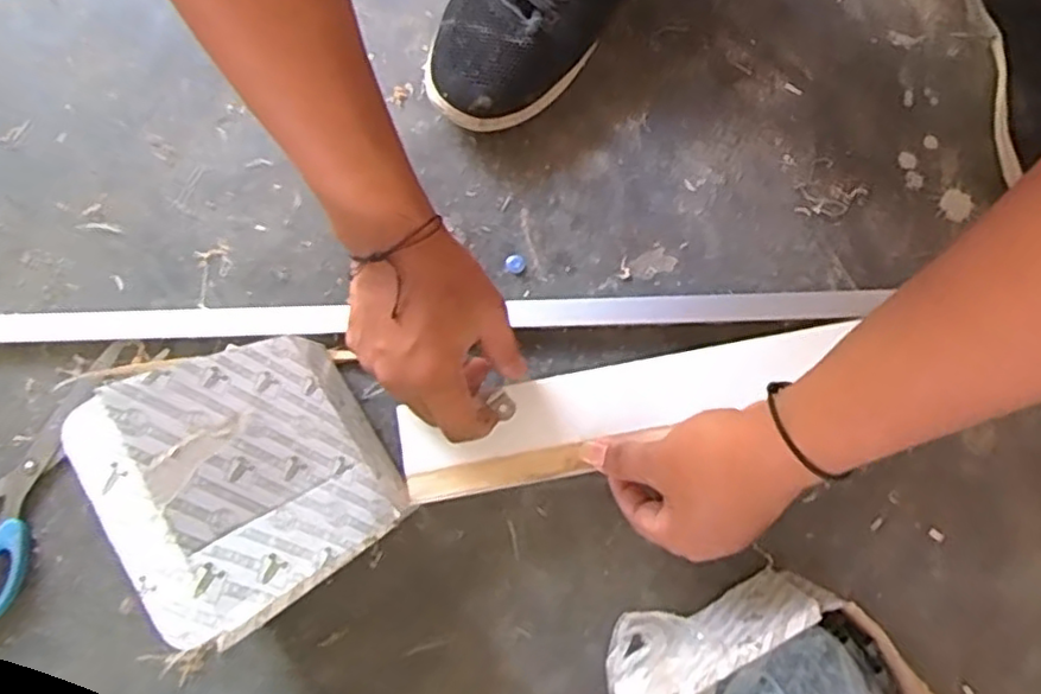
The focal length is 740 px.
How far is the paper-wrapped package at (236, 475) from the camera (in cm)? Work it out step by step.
Endpoints: (113, 381), (245, 638)
True size ≈ 14.5 cm
Size in pixels = √((245 - 113)² + (638 - 381)²) = 289 px
Distance from the camera = focal length · true size / size in pixels = 740 · 14.5 / 289 = 37.1 cm
